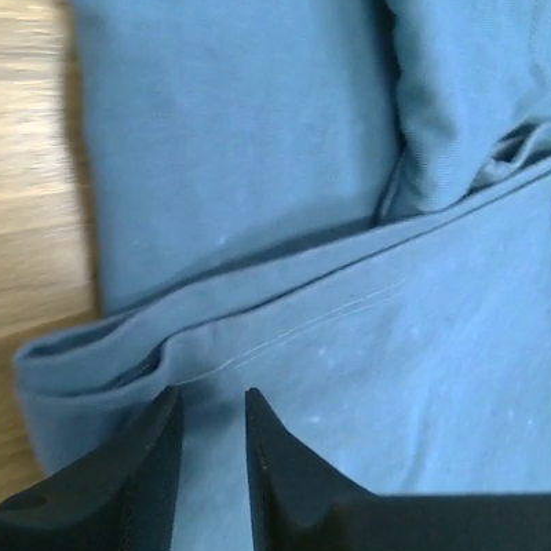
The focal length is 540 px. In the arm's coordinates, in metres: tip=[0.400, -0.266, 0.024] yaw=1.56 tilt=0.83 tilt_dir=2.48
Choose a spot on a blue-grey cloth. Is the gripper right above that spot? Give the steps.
Blue-grey cloth: pixel (331, 175)
Spot straight below the gripper: (204, 389)
Error right in the picture ≈ 0.047 m
Error up in the picture ≈ 0.059 m
Picture right, in the arm's axes = (cos(yaw), sin(yaw)) = (cos(1.56), sin(1.56)) = (0.011, 1.000)
Picture up, in the arm's axes = (-sin(yaw), cos(yaw)) = (-1.000, 0.011)
Move = error right · picture right + error up · picture up = 0.047 · (0.011, 1.000) + 0.059 · (-1.000, 0.011) = (-0.058, 0.048) m
New position = tip + move = (0.400, -0.266) + (-0.058, 0.048) = (0.342, -0.218) m
Length of the move = √((-0.058)² + 0.048²) = 0.075 m
Lined up (within 0.02 m)? 0.075 ≥ 0.02, so no
